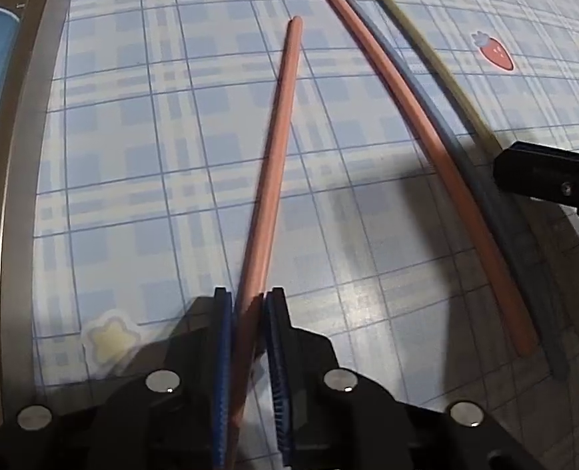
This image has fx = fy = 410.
Q1. Estimate, in the real 3D scene, the distance from the point at 173,313 to the point at 318,263. (Unit: centimetres)
A1. Straight line: 5.1 cm.

Q2. Find the distance between the point at 65,388 and the camera. (Unit: centimetres)
A2. The camera is 11.0 cm from the point at 65,388.

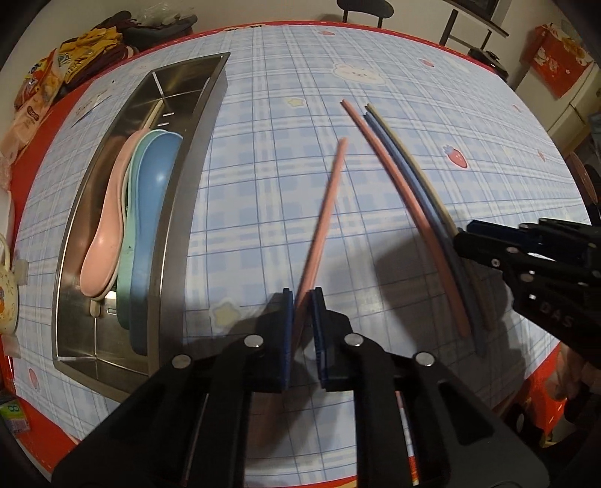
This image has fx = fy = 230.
Q3. Estimate, in the real 3D scene, the distance from the point at 391,292 to the point at 424,323. (Unit: centimetres)
A3. Straight line: 3.2 cm.

Q4. Find the distance between the point at 184,369 and the camera. (Unit: centimetres)
A4. The camera is 6.0 cm from the point at 184,369.

